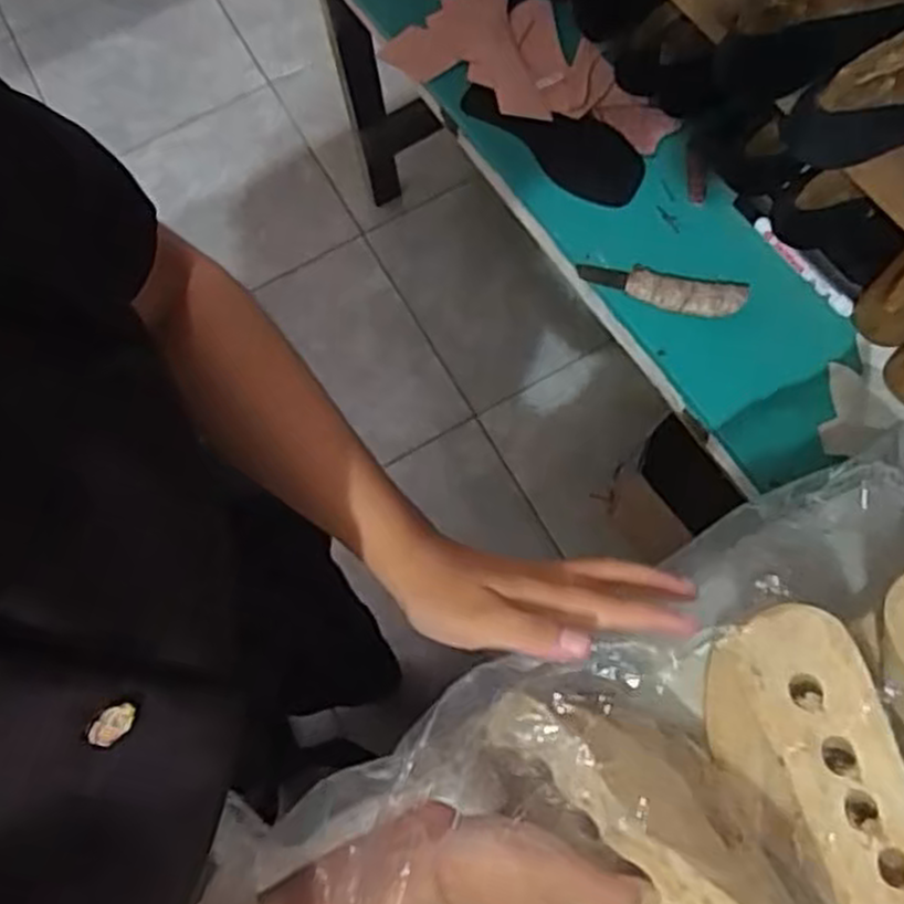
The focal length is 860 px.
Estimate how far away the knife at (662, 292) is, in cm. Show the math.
Opposite edges: (575, 273), (748, 300)
Physical size across the view ≈ 15.9 cm
Size in the image = √((748 − 575)² + (300 − 273)²) = 175 px
Depth = focal length × physical size ÷ size in the image = 860 × 15.9 ÷ 175 = 78.1 cm
